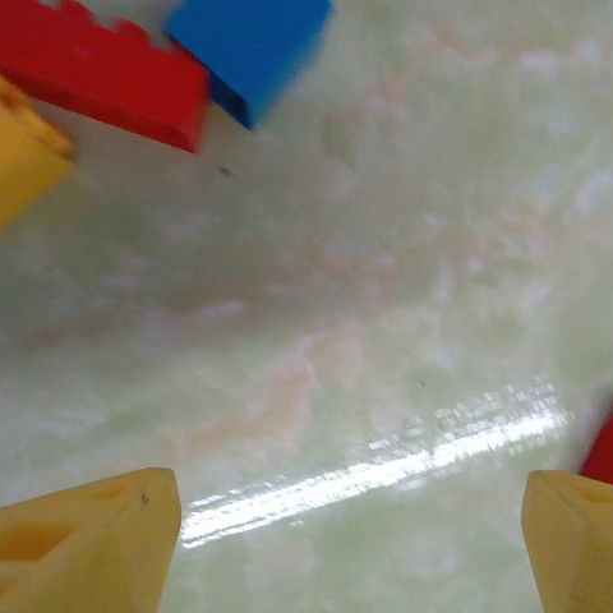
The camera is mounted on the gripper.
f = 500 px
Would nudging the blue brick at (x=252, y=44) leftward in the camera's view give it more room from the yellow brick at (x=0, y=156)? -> no
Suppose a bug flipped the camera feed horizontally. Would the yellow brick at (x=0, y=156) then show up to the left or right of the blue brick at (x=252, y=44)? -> right
